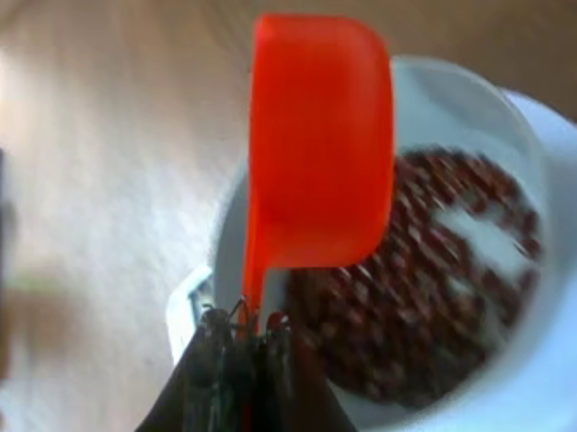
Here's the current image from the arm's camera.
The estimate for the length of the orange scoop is 48 millimeters.
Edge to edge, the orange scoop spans 26 millimeters.
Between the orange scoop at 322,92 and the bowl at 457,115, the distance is 104 millimeters.
